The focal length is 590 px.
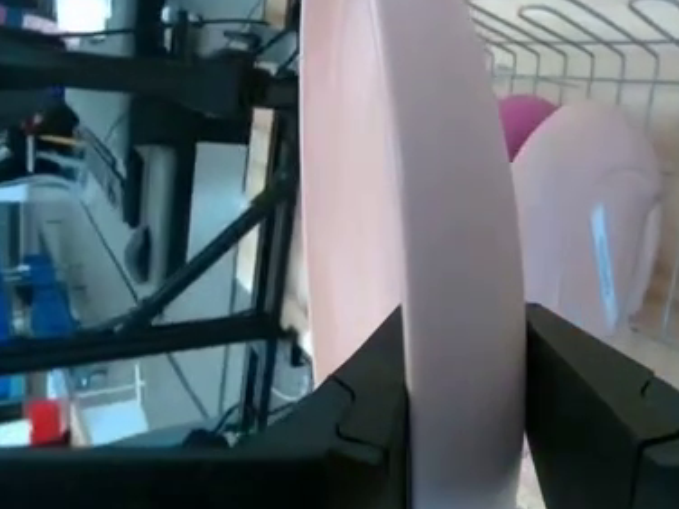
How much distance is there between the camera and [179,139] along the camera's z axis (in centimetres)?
113.2

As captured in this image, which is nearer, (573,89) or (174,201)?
(573,89)

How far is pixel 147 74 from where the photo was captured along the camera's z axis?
716mm

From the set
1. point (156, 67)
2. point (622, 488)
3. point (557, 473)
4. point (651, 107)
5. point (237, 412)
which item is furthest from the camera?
point (237, 412)

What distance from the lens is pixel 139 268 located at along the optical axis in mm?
1283

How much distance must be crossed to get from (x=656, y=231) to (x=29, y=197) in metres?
6.768

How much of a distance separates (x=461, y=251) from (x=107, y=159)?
1413mm

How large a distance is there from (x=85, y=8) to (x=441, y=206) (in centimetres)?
127.6

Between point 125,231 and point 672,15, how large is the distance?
1.195 metres

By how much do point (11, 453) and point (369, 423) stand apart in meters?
0.035

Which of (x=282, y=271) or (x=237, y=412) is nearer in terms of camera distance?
(x=282, y=271)

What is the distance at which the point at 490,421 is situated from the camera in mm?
79

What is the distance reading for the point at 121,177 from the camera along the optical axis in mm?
1295

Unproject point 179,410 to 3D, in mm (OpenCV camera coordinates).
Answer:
(-1035, 1031, 4102)

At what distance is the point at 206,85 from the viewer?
2.485 ft

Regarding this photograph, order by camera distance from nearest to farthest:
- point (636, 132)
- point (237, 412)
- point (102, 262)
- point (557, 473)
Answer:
1. point (557, 473)
2. point (636, 132)
3. point (237, 412)
4. point (102, 262)

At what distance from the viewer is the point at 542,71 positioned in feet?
1.596

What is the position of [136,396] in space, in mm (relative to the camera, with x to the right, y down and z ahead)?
(-1600, 1132, 5009)

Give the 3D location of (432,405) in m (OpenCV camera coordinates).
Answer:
(0.012, 0.020, 0.076)

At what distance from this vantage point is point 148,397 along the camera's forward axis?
4.752 m

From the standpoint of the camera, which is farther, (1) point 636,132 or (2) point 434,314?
(1) point 636,132

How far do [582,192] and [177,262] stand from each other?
3.343ft

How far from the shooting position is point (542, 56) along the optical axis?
48.6 centimetres
